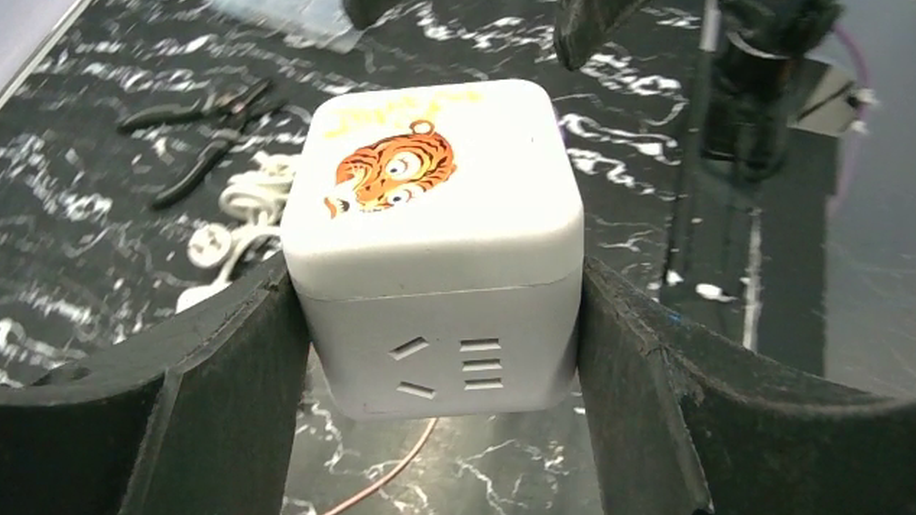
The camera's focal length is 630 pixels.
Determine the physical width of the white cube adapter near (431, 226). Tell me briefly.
In reality, the white cube adapter near (431, 226) is 0.052 m wide.
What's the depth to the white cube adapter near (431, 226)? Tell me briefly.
The camera is separated from the white cube adapter near (431, 226) by 0.108 m.
